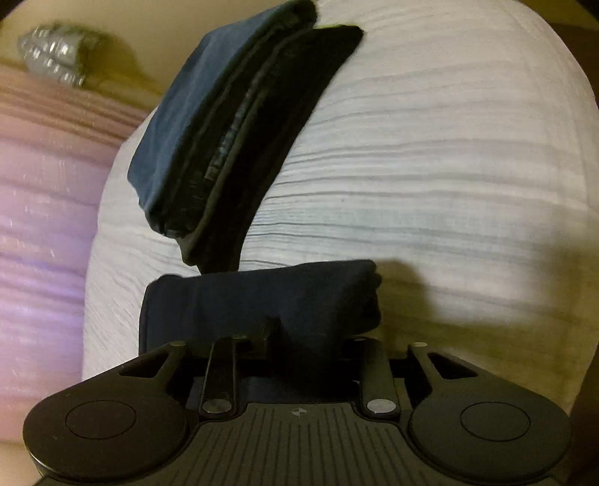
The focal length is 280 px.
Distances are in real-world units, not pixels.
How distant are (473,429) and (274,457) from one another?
0.142ft

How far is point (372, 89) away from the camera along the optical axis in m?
0.232

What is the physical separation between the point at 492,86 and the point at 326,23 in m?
0.272

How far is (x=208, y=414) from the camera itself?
0.056 metres

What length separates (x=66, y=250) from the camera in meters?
1.300

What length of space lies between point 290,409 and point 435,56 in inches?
11.72

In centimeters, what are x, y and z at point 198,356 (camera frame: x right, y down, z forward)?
(-3.4, 3.2, 8.3)

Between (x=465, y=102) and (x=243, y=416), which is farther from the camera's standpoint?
(x=465, y=102)

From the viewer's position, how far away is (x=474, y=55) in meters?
0.167

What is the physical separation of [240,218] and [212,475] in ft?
0.918

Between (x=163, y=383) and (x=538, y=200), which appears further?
(x=538, y=200)

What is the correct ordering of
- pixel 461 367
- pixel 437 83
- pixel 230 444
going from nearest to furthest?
pixel 230 444 → pixel 461 367 → pixel 437 83

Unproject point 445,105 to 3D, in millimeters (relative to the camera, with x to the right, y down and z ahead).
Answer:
(118, -128, 184)

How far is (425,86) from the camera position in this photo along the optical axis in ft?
0.646

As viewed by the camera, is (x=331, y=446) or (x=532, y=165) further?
(x=532, y=165)

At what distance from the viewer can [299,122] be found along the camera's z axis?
27.9 cm

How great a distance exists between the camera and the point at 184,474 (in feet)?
0.125

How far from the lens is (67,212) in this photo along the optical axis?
50.08 inches

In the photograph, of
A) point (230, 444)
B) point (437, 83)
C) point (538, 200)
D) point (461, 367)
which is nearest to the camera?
point (230, 444)

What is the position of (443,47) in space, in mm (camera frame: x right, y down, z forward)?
(137, -209, 188)

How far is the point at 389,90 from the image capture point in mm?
220

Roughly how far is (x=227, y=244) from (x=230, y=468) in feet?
0.924
